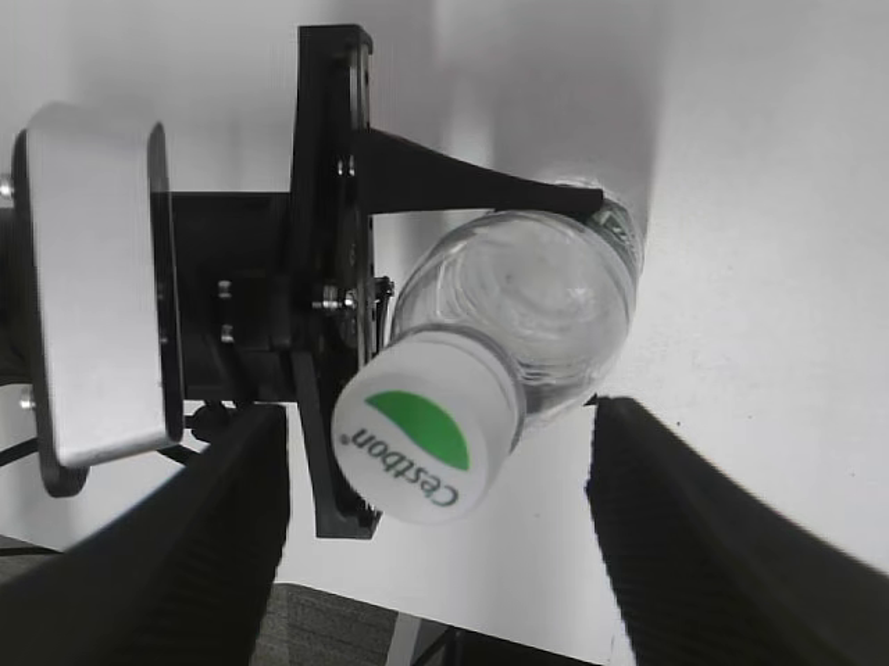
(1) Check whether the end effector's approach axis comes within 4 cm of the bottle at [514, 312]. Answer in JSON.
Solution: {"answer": true}
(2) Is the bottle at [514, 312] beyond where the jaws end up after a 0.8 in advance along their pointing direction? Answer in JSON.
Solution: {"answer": true}
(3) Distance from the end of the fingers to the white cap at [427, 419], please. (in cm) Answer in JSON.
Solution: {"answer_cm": 0.8}
